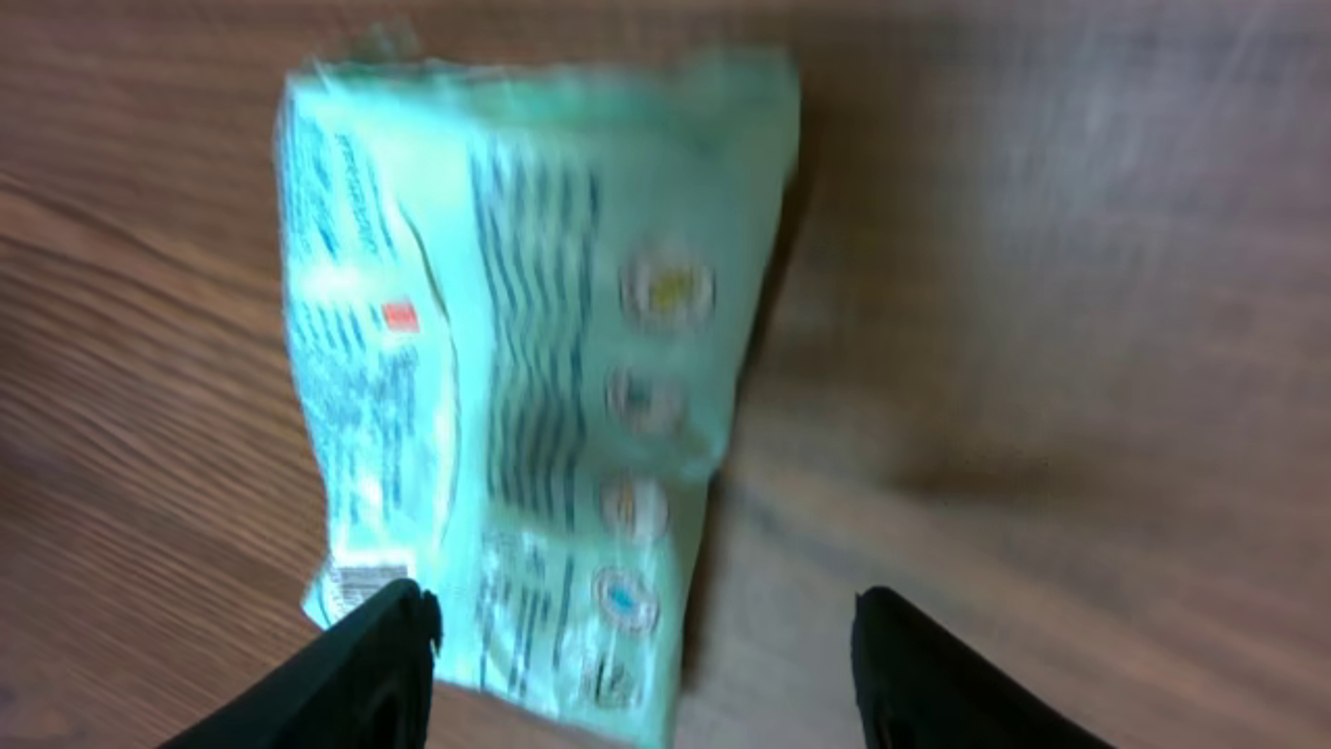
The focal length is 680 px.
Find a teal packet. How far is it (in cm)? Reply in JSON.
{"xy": [529, 209], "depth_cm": 9.0}
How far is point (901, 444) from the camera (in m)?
0.112
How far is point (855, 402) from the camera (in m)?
0.112
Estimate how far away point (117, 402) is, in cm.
16.5
